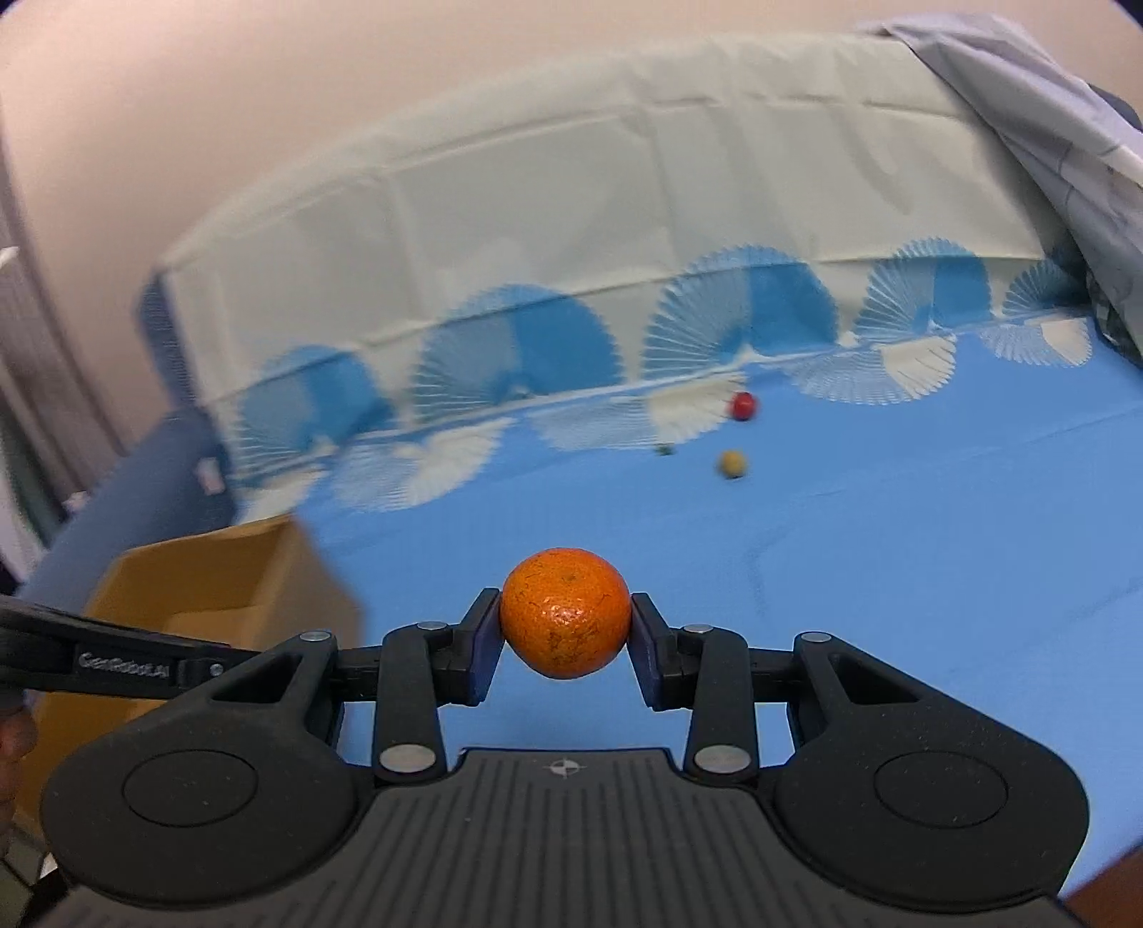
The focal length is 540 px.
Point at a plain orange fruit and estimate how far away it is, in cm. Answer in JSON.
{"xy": [565, 604], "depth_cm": 12.2}
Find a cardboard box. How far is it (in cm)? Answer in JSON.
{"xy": [276, 591], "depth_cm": 35.2}
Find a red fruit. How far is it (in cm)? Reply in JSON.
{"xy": [744, 404], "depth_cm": 55.7}
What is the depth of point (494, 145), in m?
0.547
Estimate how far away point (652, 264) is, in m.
0.605
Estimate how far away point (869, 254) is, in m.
0.573
